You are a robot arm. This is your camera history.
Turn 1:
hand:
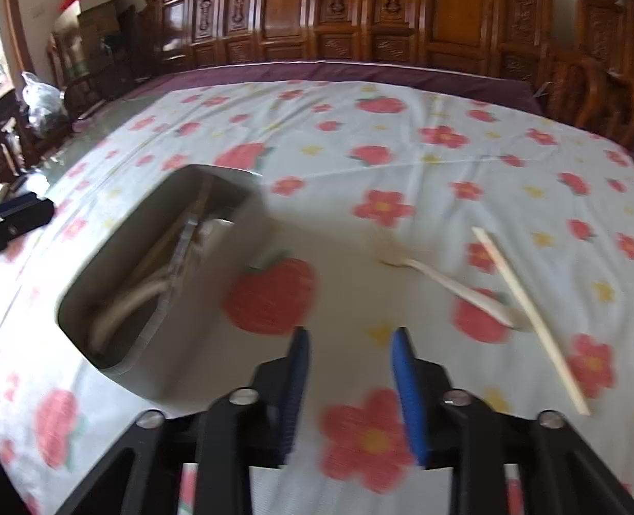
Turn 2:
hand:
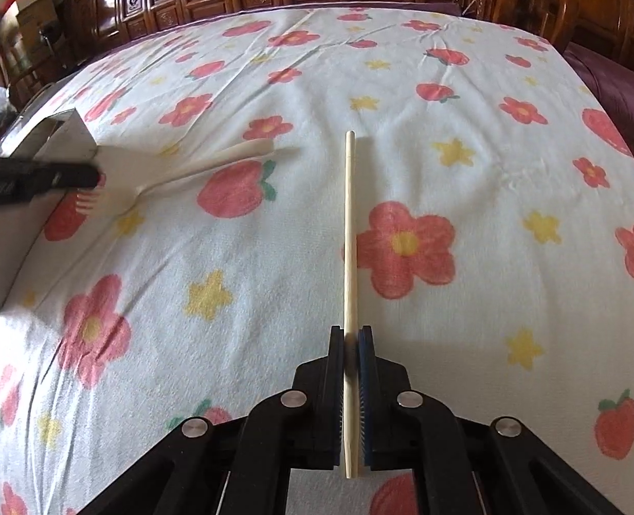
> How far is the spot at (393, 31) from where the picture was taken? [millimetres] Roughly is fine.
322 millimeters
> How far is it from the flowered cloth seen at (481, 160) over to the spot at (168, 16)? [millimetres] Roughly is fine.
1556 millimeters
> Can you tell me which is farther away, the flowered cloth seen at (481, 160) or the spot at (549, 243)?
the flowered cloth seen at (481, 160)
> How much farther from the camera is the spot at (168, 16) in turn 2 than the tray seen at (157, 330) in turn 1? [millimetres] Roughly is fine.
832 millimeters
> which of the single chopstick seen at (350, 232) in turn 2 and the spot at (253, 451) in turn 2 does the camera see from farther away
the single chopstick seen at (350, 232) in turn 2
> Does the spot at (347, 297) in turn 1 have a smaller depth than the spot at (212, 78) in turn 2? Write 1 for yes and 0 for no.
1
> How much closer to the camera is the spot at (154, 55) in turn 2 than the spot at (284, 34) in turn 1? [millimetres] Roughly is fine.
676 millimeters
